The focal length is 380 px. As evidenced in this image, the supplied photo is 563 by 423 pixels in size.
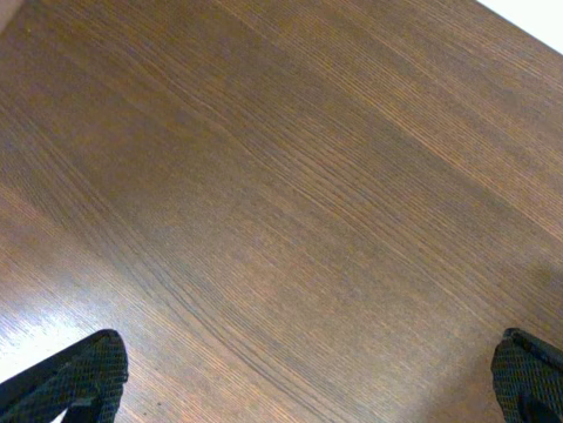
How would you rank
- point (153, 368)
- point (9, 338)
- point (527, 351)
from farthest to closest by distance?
point (9, 338) → point (153, 368) → point (527, 351)

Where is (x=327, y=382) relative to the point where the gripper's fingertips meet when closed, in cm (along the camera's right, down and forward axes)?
(3.6, 12.6, 25.9)

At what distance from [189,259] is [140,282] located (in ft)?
0.18

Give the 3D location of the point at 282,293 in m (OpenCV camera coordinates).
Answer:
(0.001, 0.078, 0.367)

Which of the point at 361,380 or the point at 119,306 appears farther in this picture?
the point at 119,306

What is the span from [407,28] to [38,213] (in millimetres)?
419

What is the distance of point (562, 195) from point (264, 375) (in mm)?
329

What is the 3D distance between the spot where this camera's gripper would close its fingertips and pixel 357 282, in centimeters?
27.2

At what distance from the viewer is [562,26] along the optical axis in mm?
340

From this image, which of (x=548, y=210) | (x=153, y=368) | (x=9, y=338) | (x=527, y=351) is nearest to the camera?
(x=527, y=351)

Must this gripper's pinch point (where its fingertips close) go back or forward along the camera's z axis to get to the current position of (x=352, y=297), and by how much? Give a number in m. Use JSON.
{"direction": "forward", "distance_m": 0.261}

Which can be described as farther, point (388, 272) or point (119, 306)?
point (119, 306)

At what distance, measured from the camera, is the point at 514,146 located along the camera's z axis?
1.126ft

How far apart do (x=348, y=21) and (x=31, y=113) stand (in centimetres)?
34.4

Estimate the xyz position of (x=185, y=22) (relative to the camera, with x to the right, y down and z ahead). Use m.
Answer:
(-0.098, -0.195, 0.405)

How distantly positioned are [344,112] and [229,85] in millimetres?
120

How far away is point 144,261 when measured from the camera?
0.39 meters

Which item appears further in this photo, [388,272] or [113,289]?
[113,289]

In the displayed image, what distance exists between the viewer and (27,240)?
16.23 inches

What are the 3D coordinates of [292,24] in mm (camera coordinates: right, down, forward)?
(12, -190, 387)

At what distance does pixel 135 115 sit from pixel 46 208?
0.433ft

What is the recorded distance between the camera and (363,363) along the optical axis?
1.149 feet

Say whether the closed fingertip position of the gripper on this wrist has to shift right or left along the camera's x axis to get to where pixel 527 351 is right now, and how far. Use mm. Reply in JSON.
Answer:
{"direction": "right", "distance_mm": 45}

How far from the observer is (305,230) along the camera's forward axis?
36.8cm

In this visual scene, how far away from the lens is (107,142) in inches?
16.03

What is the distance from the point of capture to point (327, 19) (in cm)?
38.2

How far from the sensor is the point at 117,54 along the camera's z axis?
1.357ft
